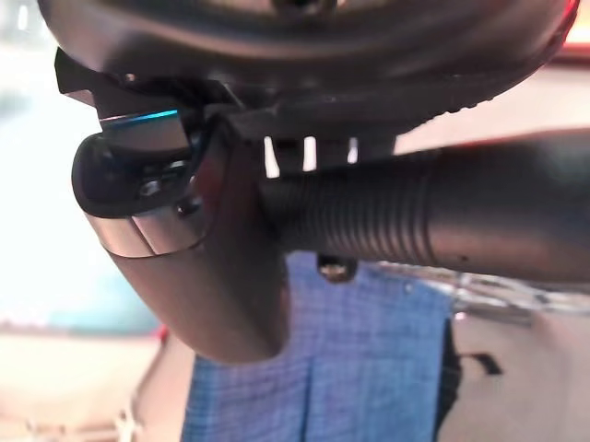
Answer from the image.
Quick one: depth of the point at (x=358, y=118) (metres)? It's 0.065 m away.
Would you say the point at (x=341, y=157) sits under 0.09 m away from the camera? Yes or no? No
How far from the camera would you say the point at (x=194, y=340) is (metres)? Somewhere near 0.083 m.
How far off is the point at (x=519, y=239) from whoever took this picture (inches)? Around 2.2 in.
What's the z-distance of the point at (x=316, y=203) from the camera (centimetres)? About 9.4 cm from the camera.
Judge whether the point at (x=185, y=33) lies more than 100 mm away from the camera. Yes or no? No
